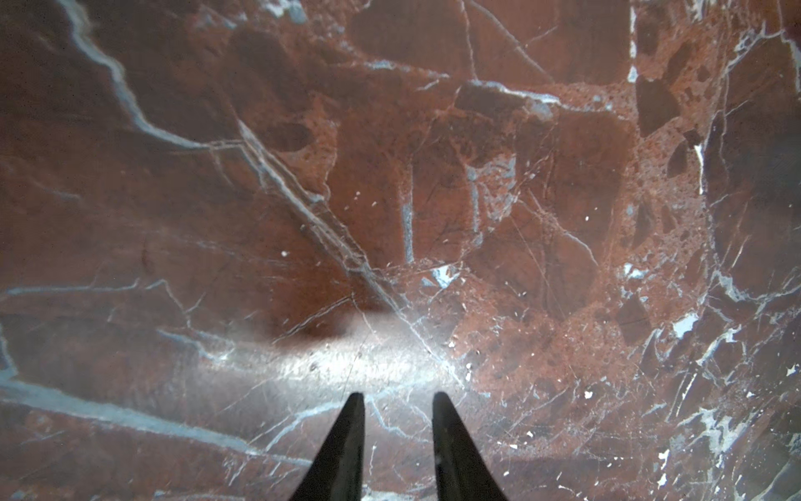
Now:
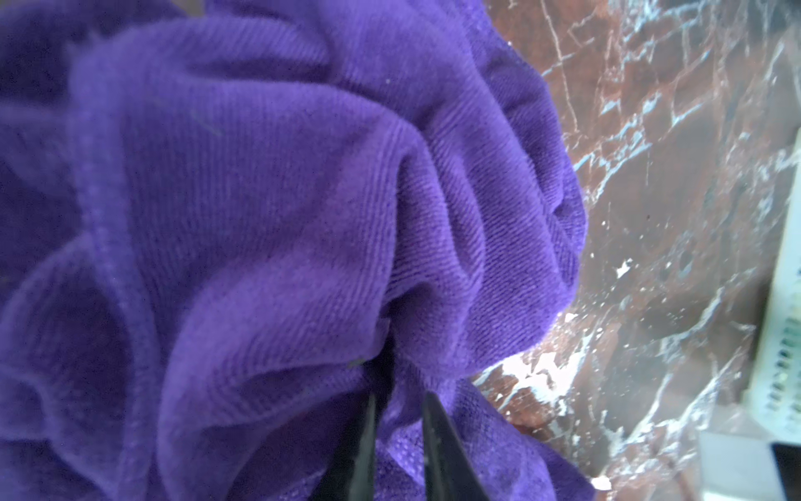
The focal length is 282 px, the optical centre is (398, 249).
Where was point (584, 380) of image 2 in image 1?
[739, 446]
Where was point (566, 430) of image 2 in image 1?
[715, 479]
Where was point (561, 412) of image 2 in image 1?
[718, 464]
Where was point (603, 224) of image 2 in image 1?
[793, 334]
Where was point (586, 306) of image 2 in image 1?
[761, 390]
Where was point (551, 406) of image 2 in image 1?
[714, 456]
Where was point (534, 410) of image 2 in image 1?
[705, 455]
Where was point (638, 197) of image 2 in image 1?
out of view
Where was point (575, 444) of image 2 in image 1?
[715, 493]
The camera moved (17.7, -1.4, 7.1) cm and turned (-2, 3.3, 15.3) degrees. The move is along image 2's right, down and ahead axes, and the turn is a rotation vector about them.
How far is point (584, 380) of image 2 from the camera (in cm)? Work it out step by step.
Match in image 1: (739, 446)
Lens distortion: small, but non-square pixels can throw off triangulation
Depth ~ 18.3 cm
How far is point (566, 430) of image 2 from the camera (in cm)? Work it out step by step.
Match in image 1: (715, 479)
Lens distortion: small, but non-square pixels can throw off triangulation
Depth ~ 18.4 cm
